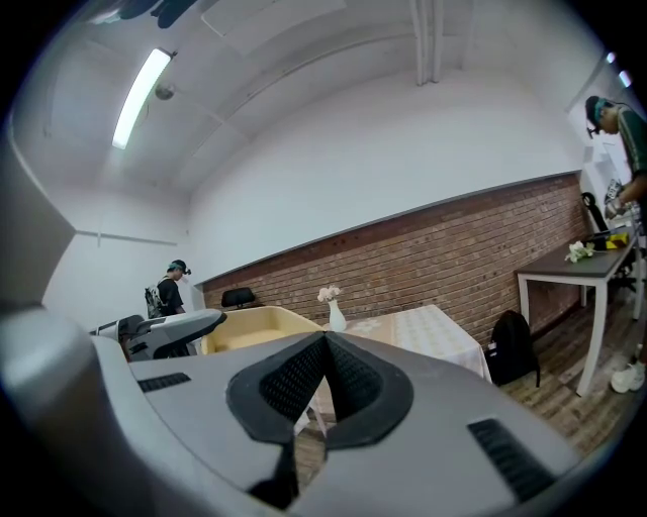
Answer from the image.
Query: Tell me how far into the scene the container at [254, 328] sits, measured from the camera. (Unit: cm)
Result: Maybe 21.6 cm.
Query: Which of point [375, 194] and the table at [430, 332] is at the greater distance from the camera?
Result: It's point [375, 194].
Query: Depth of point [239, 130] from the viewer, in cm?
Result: Approximately 157.1 cm.
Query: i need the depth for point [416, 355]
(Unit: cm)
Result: Around 6.7 cm.
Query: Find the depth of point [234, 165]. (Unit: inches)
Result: Approximately 72.1 in.
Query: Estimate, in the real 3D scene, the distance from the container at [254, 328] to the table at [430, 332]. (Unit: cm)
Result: Just about 71.5 cm.
